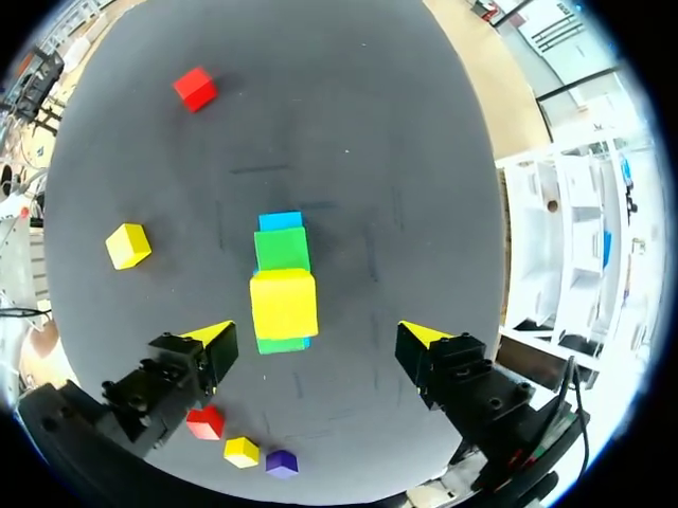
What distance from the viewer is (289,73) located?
0.179m

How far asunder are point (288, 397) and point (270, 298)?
0.530 ft

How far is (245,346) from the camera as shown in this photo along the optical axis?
18.3 centimetres

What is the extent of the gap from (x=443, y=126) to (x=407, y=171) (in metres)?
0.091

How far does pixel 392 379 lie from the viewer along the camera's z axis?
0.212 m

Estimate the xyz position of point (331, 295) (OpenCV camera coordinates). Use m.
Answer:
(0.005, 0.043, 0.195)

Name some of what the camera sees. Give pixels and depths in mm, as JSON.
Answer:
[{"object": "top yellow cube", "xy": [283, 302], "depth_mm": 100}]

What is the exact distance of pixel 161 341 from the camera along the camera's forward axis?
2.43 inches

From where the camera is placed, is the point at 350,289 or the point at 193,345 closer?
the point at 193,345

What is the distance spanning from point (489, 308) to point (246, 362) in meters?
0.303

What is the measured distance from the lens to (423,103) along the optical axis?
0.207m

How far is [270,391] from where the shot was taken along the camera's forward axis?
0.616ft

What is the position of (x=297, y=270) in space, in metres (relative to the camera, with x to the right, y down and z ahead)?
(-0.016, 0.013, 0.122)

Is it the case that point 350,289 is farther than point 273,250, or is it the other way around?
point 350,289

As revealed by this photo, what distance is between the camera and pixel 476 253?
8.84 inches

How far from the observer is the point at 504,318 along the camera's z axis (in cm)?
112.2

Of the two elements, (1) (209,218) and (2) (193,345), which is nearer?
(2) (193,345)

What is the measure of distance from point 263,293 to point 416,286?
0.544 ft
